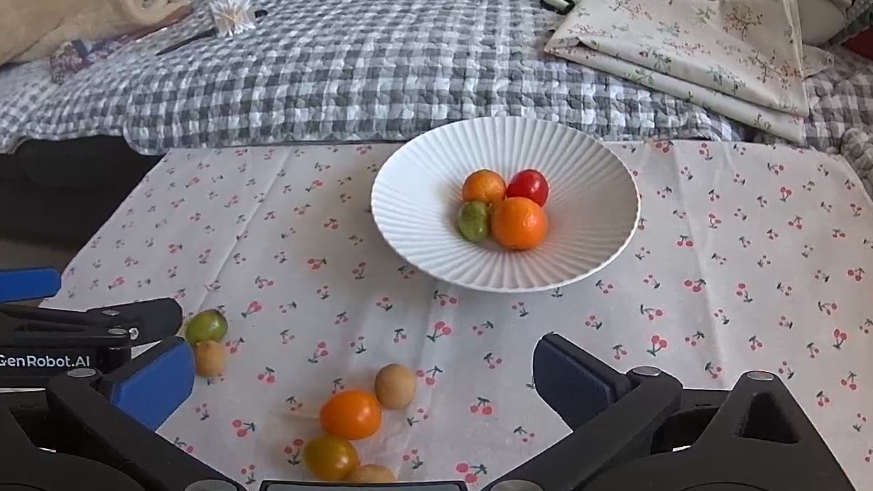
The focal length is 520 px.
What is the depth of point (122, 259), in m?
0.492
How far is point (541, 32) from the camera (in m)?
0.590
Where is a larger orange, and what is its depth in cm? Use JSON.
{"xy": [517, 218], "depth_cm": 37.7}
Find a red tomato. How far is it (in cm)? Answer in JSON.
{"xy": [529, 183], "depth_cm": 40.9}
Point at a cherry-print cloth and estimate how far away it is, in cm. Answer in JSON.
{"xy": [758, 260], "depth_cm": 33.3}
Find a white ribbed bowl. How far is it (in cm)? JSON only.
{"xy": [591, 209], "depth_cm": 39.3}
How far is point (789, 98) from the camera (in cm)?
40.2
